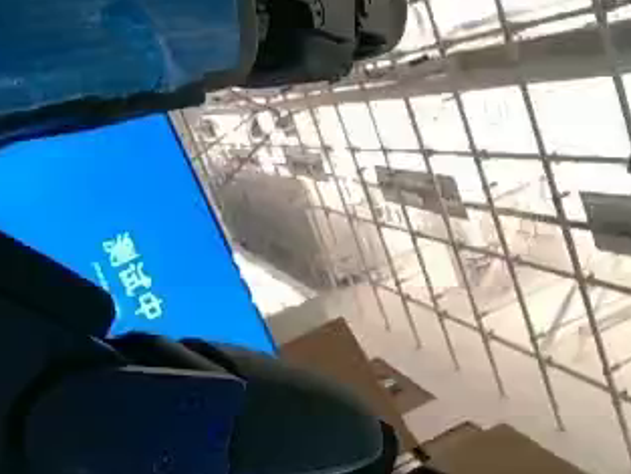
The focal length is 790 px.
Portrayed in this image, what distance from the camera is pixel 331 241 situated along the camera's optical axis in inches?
235.17

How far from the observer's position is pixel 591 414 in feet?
12.776

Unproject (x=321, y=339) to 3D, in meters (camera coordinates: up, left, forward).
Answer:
(-0.596, -0.029, 4.627)

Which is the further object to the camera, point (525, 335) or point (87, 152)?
point (525, 335)

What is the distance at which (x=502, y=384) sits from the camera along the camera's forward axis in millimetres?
4581

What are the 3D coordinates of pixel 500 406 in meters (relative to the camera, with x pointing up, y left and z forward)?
(-0.917, -0.998, 4.385)

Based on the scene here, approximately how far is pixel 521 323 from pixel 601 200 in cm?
122.4

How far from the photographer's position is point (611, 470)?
3486 mm

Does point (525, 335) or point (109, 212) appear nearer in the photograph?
point (109, 212)

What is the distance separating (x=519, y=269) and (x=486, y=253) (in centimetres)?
19.4

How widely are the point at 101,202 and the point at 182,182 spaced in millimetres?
137

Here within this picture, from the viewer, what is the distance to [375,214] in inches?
214.31

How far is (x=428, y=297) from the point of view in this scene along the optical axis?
5268 millimetres

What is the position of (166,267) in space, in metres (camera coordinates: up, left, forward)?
(-0.049, 0.245, 1.284)

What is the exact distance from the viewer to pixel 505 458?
3.316 metres

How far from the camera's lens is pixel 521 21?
11.409 ft

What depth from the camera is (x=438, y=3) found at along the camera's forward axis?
4070mm

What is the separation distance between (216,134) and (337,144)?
37.16 inches

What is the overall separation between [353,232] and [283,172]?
0.746m

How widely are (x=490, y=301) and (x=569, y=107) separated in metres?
1.566
